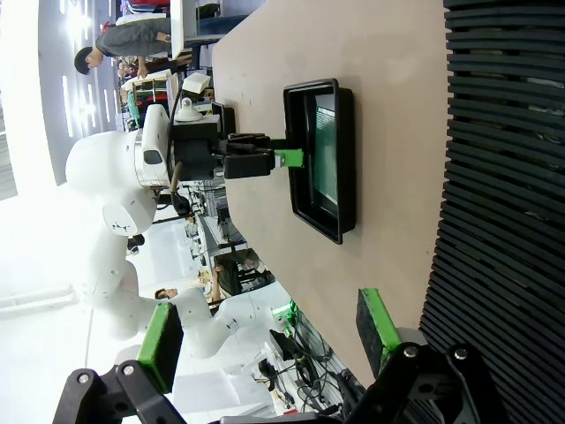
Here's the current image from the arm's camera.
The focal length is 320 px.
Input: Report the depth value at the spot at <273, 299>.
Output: 1.065 m
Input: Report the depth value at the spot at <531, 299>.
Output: 0.161 m
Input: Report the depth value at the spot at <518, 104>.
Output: 0.152 m
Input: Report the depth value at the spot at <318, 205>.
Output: 0.471 m
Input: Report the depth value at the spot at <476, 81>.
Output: 0.169 m
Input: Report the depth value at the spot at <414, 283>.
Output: 0.305 m
